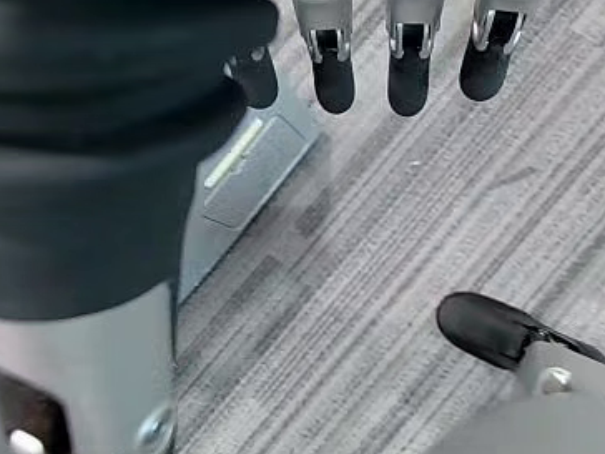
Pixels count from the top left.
Query: what depth is pixel (570, 256) at
(in centimeters) Just the number.
Result: 55.2
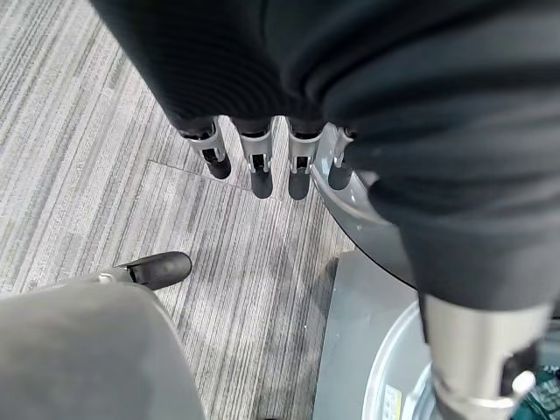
Query: what depth is pixel (263, 253) at
(in centimeters) Just the number.
Result: 57.8
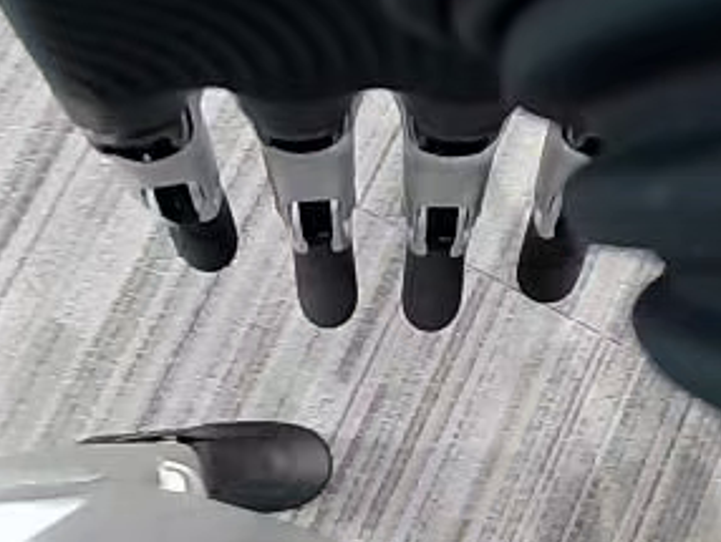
Query: what depth is pixel (351, 349) at
(in centimeters) Just the number.
Result: 55.7
